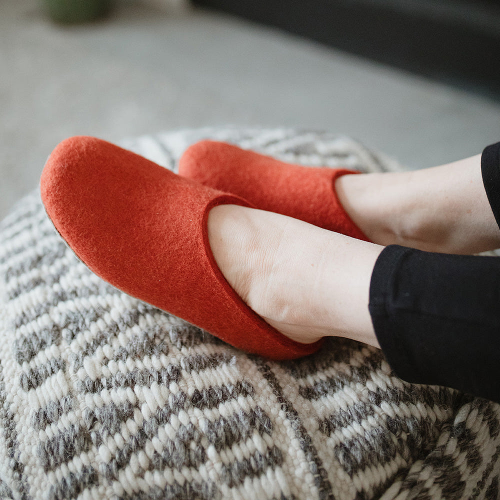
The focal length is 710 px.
Relative to the camera, the red felt slipper seen at (151, 239) sits at a depth of 52 cm.
Tip to tip, the red felt slipper seen at (151, 239) measures about 23 cm.
The physical width of the red felt slipper seen at (151, 239) comes out to 10 cm.
